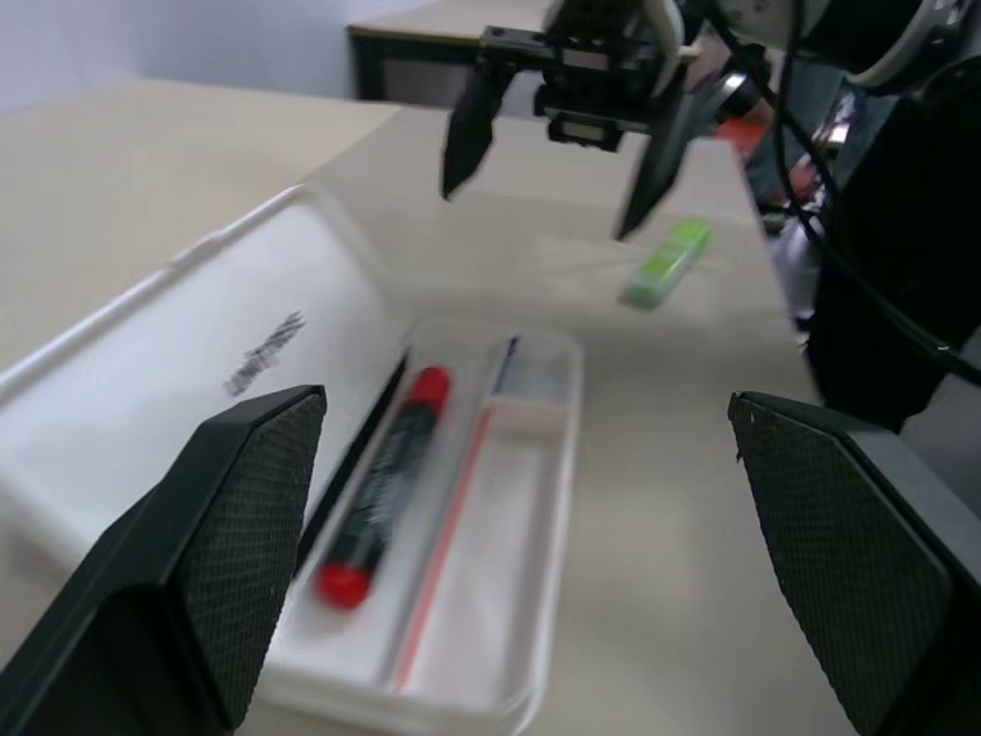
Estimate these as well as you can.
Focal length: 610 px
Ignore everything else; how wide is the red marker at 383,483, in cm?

1.8

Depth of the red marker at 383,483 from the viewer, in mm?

219

